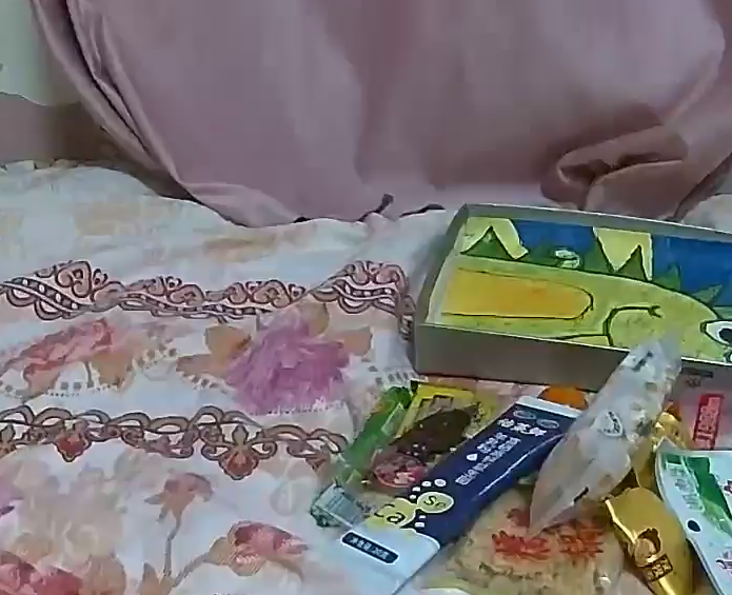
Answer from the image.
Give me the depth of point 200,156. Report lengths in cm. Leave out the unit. 79.1
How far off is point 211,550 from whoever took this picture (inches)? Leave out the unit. 12.2
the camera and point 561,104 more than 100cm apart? no
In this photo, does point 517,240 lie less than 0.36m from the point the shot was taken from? no
